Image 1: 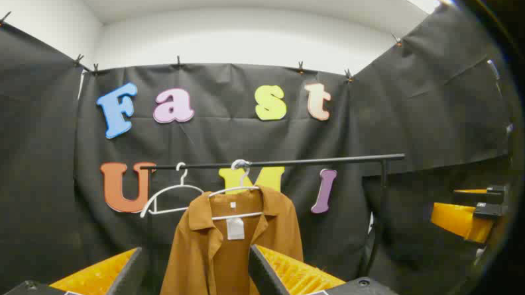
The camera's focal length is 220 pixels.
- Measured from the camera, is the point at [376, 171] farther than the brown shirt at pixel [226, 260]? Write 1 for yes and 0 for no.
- 1
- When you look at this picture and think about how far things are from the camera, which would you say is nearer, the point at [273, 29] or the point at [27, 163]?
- The point at [27, 163]
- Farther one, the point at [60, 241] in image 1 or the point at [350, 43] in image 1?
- The point at [350, 43] in image 1
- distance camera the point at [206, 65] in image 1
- ~1.085 meters
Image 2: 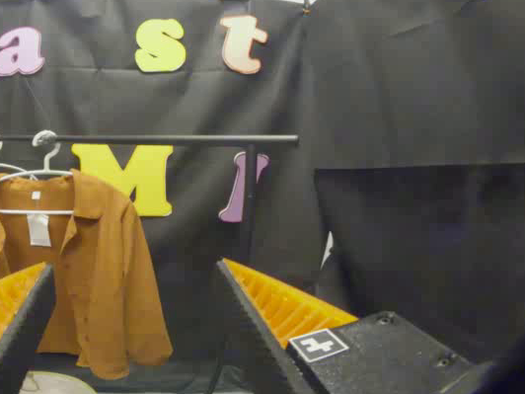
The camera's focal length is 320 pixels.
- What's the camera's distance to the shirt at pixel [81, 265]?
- ~0.593 meters
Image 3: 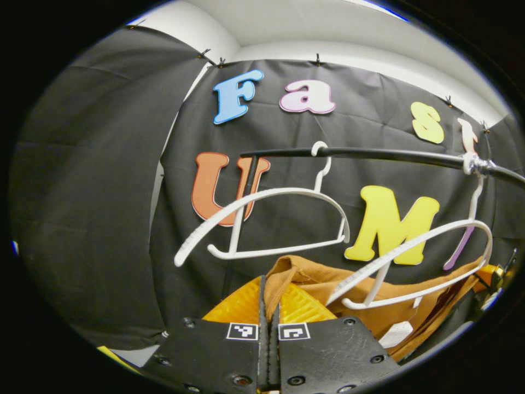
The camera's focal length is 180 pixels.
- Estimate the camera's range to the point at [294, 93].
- ~0.567 meters
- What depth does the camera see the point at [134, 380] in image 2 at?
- ~1.115 meters
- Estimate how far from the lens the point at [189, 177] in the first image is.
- ~0.969 meters
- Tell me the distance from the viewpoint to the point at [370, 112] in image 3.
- ~0.496 meters
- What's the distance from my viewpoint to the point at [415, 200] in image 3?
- ~0.426 meters
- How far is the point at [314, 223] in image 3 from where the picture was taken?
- ~0.535 meters
